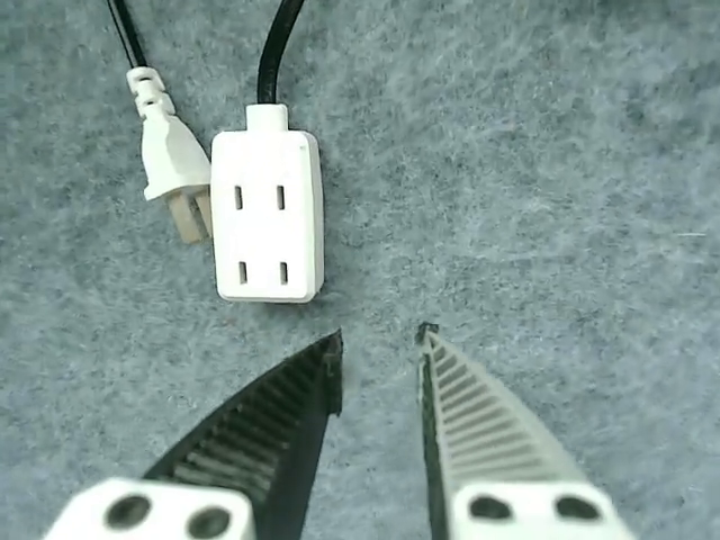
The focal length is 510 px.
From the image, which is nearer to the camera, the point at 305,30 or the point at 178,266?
the point at 305,30

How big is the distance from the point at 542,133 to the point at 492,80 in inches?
0.82

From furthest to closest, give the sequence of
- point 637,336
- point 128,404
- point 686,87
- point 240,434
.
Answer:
point 128,404
point 637,336
point 686,87
point 240,434

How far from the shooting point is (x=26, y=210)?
0.566ft

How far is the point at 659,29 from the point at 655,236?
57mm

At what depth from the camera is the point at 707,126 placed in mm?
140

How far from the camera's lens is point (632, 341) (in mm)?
160

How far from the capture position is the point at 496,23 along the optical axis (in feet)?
0.456

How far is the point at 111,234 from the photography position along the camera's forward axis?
0.171 metres

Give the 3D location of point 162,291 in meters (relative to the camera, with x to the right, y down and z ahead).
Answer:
(-0.067, 0.008, 0.175)

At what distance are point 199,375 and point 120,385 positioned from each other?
31 mm

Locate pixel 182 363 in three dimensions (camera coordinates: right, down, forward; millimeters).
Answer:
(-63, 34, 181)

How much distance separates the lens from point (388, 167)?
0.502 ft

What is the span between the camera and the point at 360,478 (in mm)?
186

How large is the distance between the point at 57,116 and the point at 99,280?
0.180 ft

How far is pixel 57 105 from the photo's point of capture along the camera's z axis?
0.161 metres

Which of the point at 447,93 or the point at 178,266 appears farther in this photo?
the point at 178,266

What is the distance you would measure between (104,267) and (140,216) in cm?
2.4

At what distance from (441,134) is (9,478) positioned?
0.714 ft

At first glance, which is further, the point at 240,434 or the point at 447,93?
the point at 447,93

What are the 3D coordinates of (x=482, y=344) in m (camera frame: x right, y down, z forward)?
(0.040, 0.025, 0.166)

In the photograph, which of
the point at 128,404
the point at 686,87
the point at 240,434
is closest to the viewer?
the point at 240,434

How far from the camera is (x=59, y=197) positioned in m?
0.169
